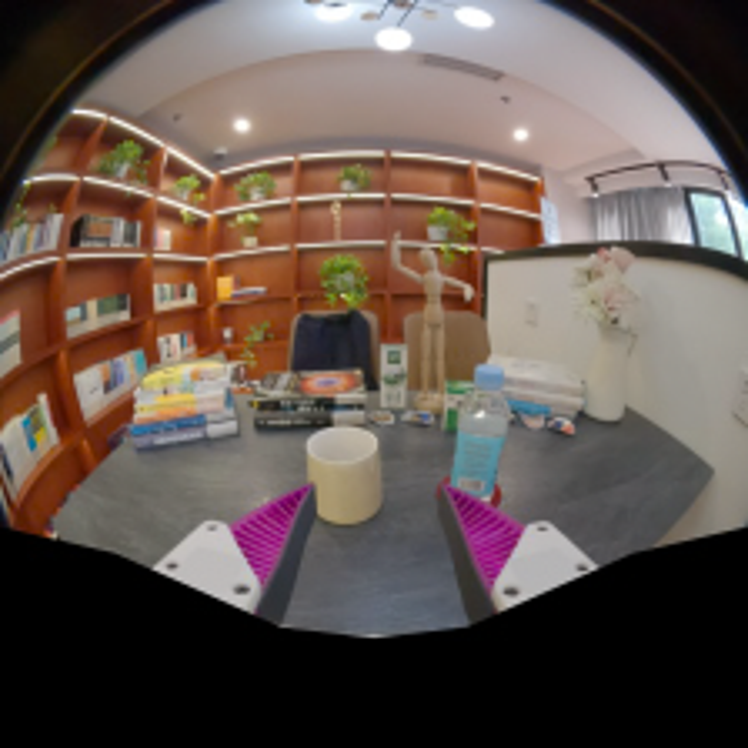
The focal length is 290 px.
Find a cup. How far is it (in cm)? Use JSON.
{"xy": [345, 469], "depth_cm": 27.6}
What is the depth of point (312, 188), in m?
2.223
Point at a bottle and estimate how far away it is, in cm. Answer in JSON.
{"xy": [485, 415], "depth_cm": 27.4}
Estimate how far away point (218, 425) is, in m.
0.469
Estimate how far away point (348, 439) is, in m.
0.342
